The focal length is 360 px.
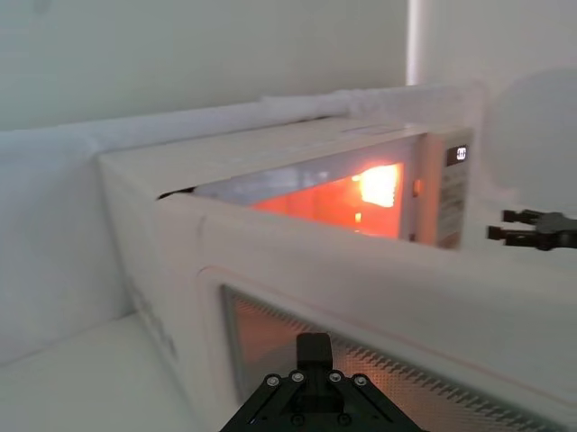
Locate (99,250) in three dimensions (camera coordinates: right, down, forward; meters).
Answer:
(-0.276, 0.049, 0.511)

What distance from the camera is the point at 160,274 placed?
330 mm

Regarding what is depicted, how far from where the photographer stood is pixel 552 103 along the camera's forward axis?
3.068ft

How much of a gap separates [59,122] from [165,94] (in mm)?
173

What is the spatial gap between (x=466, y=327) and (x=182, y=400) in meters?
0.375

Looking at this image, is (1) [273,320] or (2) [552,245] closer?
(1) [273,320]

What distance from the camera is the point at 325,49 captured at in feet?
2.815

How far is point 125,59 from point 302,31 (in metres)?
0.406

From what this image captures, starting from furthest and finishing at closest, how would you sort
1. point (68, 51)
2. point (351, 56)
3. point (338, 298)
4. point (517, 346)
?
point (351, 56) → point (68, 51) → point (338, 298) → point (517, 346)

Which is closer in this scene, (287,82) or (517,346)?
(517,346)

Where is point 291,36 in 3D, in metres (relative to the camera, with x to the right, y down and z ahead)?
(0.000, -0.396, 0.782)

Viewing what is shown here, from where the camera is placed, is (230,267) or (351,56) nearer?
(230,267)

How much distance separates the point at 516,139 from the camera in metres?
1.017

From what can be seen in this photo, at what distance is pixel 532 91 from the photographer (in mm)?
956

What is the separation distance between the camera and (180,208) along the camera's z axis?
251 millimetres

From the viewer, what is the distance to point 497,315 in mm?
134

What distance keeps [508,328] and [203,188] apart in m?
0.225

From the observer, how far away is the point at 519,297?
5.45 inches

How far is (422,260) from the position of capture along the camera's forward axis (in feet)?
0.492

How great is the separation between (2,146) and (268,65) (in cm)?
49.9

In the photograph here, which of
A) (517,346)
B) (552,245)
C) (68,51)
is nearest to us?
(517,346)

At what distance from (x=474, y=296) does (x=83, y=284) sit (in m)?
0.529

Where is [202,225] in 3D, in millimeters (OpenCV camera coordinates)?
(-59, 6, 238)
